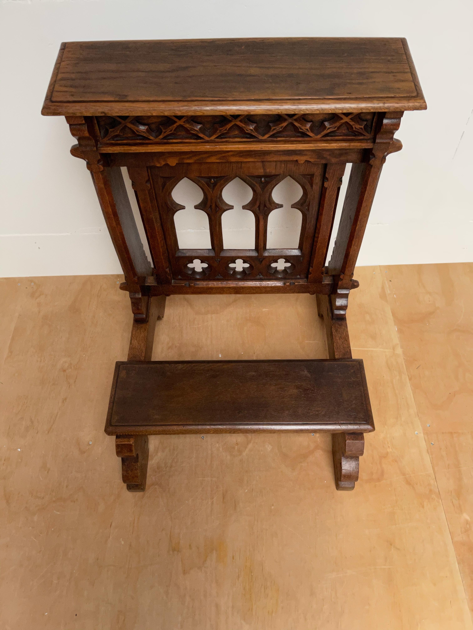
Bigger object, the wooden tabletop or the padded-less kneeler plank? answer pls the wooden tabletop
Is the curved scrolled foot @ x=347, y=458's width under 13 centimetres? Yes or no? yes
Looking at the picture, what's the actual width of the gothic arch cutout @ x=285, y=217? No need to be exact. Say it as you would aloud. eight centimetres
Give the 3D distance separating the gothic arch cutout @ x=285, y=217 and the padded-less kneeler plank @ x=238, y=397. No need to be exact. Say it as you would aloud. fifty-two centimetres
